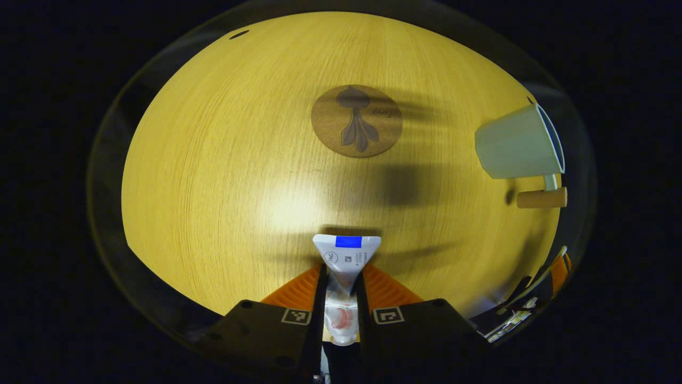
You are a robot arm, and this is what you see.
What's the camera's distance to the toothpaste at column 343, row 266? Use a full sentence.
The toothpaste at column 343, row 266 is at a depth of 12.2 centimeters.
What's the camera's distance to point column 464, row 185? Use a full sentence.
Point column 464, row 185 is at a depth of 16.0 centimeters.
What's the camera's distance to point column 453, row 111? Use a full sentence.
Point column 453, row 111 is at a depth of 15.7 centimeters.
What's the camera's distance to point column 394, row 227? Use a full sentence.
Point column 394, row 227 is at a depth of 15.3 centimeters.
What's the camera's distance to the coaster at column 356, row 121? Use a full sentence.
The coaster at column 356, row 121 is at a depth of 15.0 centimeters.
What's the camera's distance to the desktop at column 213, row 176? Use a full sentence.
The desktop at column 213, row 176 is at a depth of 14.2 centimeters.
